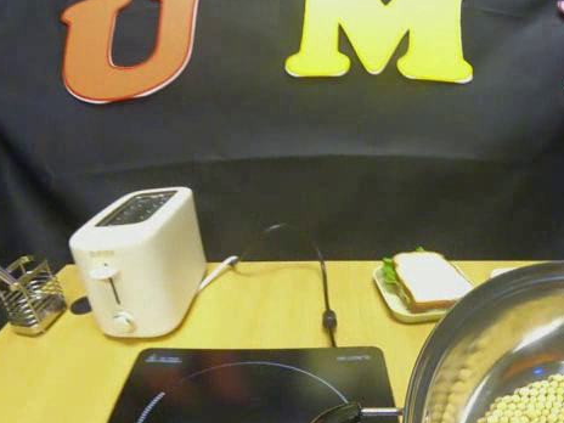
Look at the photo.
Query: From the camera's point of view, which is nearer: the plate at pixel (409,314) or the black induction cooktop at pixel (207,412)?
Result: the black induction cooktop
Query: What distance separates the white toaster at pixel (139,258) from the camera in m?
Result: approx. 0.429 meters
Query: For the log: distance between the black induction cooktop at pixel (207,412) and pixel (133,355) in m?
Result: approx. 0.181 meters
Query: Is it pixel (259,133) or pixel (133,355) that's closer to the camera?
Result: pixel (133,355)
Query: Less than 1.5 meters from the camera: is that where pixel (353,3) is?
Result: yep
